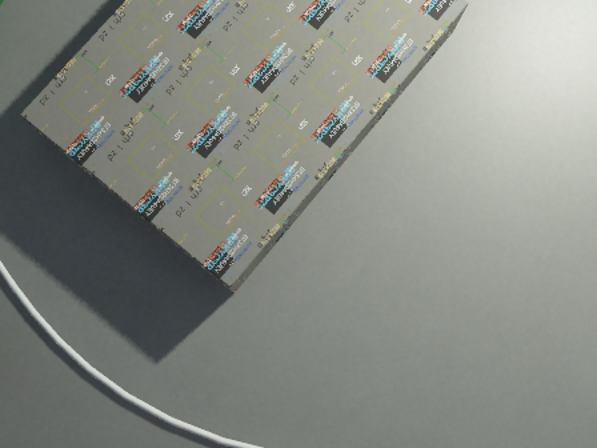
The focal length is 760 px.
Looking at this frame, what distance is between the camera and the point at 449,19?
584 mm

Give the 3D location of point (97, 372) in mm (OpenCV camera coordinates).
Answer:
(-154, 114, 578)

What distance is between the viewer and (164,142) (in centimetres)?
56.0

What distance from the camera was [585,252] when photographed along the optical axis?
0.610 meters

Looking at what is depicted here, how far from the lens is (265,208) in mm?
554

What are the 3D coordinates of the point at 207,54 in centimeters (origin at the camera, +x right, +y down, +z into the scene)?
(-6.8, -12.7, 57.3)

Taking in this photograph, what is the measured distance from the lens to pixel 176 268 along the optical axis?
1.962 ft

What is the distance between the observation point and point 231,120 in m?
0.565

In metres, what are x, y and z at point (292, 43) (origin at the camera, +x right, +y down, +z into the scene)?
(-0.004, -0.136, 0.576)

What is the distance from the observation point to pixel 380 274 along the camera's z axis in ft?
1.975

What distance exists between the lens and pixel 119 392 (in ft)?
1.886

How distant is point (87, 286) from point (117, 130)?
0.414 feet

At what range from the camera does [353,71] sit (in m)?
0.574
